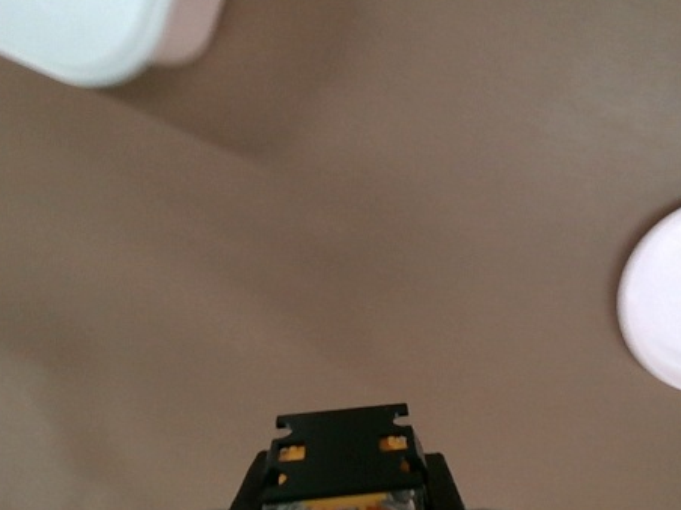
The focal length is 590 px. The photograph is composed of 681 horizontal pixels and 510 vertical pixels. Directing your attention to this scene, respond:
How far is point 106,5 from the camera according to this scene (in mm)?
394

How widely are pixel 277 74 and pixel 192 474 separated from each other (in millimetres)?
431

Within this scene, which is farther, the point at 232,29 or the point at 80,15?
the point at 232,29

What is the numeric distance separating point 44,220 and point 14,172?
0.179ft

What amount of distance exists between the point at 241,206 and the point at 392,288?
16.3 centimetres

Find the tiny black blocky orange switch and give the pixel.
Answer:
(344, 509)

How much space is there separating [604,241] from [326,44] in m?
0.302

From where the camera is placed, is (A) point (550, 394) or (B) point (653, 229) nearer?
(B) point (653, 229)

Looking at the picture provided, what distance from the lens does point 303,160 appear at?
544 mm

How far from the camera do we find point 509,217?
514 mm

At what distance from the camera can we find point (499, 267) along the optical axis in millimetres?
525

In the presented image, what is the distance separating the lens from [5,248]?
2.069 feet

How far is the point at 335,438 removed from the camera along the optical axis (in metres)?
0.139

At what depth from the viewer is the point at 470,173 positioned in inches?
20.21

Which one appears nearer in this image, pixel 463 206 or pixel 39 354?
pixel 463 206

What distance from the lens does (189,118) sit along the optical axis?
559mm

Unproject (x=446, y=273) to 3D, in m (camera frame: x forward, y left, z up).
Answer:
(0.537, -0.099, -0.017)

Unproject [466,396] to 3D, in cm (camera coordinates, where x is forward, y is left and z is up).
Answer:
(55.8, -12.3, -13.8)
